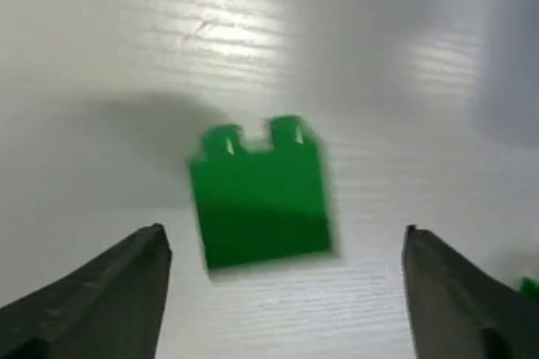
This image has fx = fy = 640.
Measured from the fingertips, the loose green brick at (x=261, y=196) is 1.4 cm away.
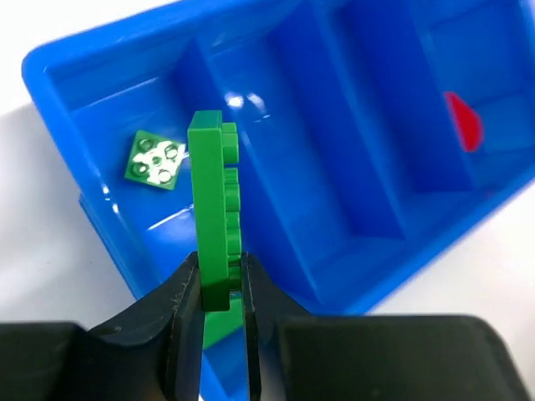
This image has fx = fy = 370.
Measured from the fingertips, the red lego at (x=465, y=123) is 27.8 cm away.
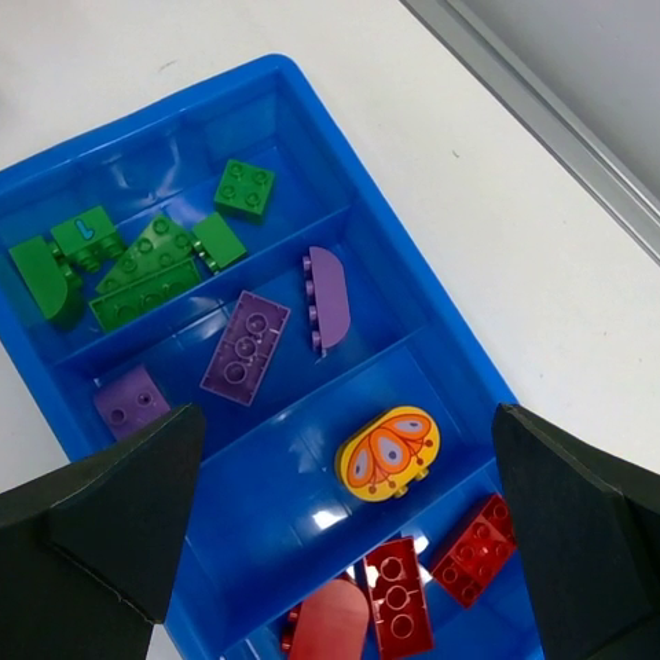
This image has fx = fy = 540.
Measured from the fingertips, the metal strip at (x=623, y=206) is 35.8 cm away.
